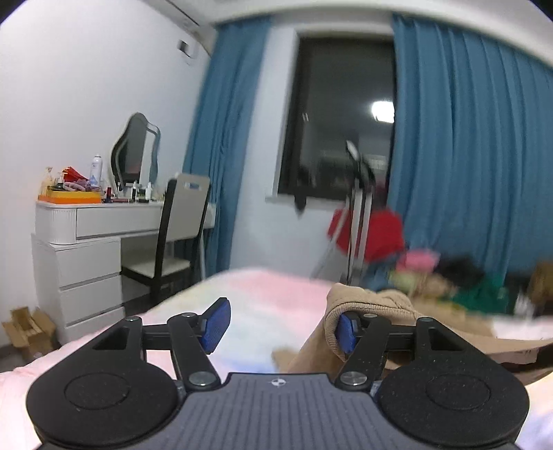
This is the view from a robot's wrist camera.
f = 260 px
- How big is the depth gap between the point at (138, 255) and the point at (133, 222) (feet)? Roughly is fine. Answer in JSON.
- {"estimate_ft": 1}
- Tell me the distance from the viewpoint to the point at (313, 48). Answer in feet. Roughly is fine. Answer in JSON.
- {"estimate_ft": 6}
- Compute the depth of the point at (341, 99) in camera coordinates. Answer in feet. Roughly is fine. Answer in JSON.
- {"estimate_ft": 6}
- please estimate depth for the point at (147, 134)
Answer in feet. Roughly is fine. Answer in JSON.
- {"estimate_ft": 5}
